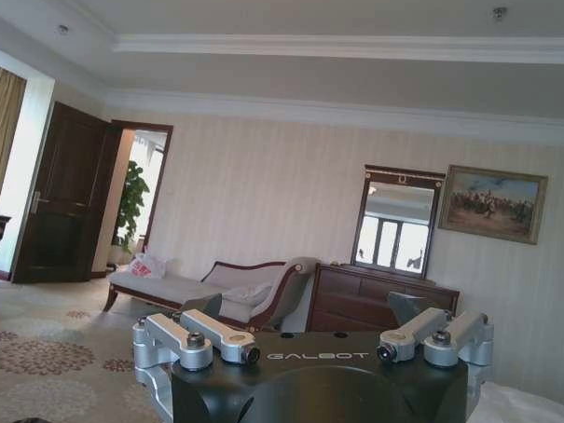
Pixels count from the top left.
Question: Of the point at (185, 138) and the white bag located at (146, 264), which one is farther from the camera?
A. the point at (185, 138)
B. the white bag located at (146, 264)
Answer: A

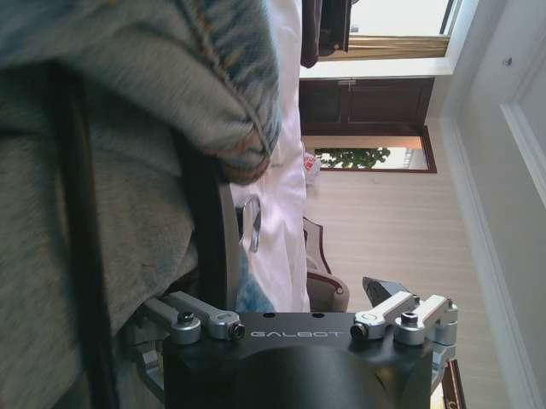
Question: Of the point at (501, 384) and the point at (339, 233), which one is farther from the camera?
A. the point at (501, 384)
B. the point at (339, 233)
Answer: B

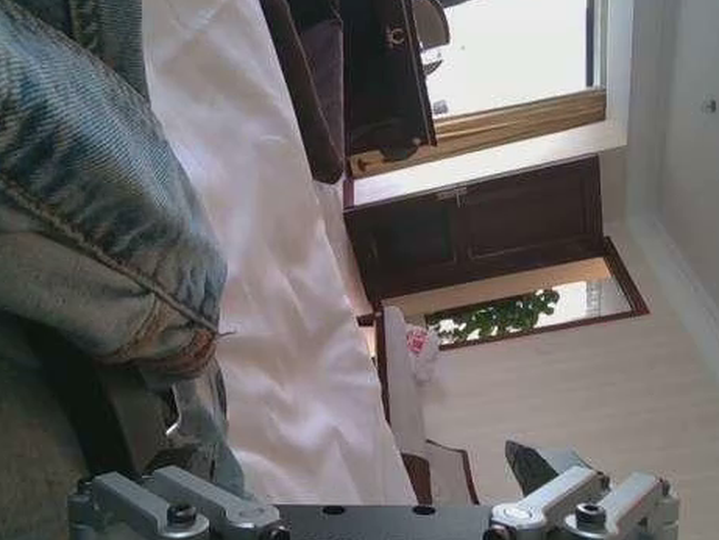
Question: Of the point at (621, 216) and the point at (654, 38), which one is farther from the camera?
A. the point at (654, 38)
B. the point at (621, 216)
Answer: B

